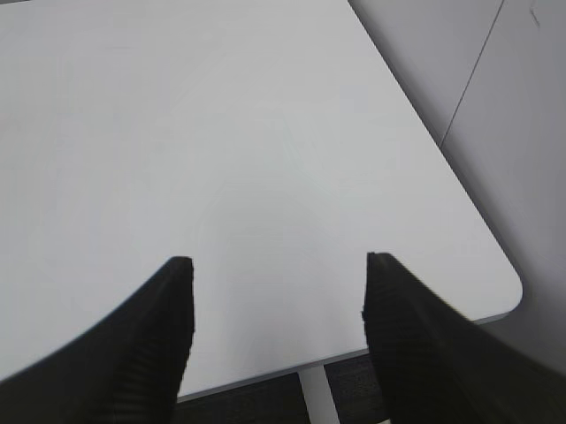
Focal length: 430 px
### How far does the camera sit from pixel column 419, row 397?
Approximately 8.1 centimetres.

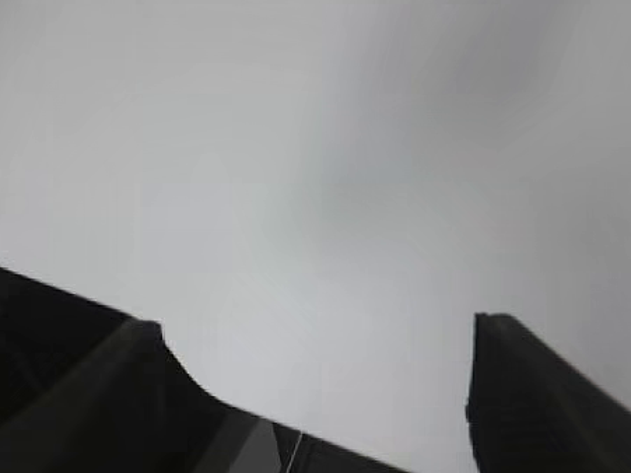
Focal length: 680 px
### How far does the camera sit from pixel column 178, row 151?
Approximately 31.3 centimetres.

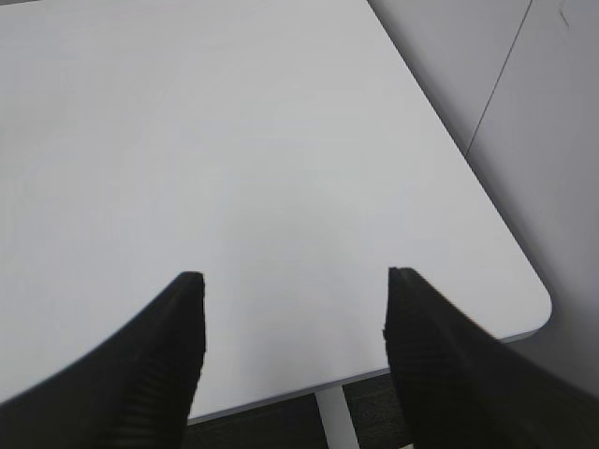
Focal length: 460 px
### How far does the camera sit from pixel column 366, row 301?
Approximately 36.3 centimetres.

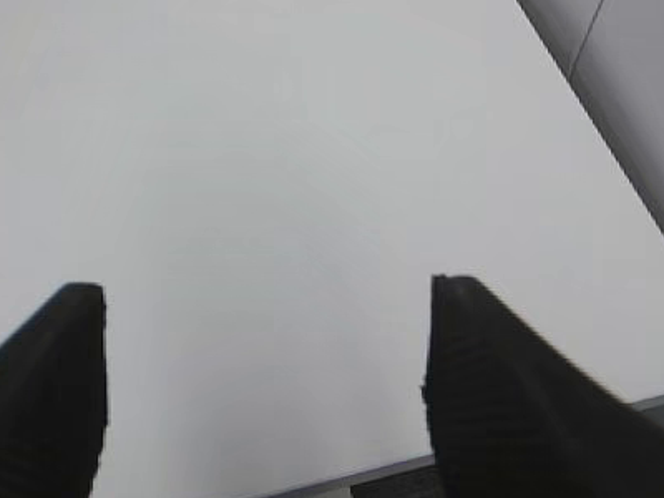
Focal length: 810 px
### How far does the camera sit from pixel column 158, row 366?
Approximately 35.6 centimetres.

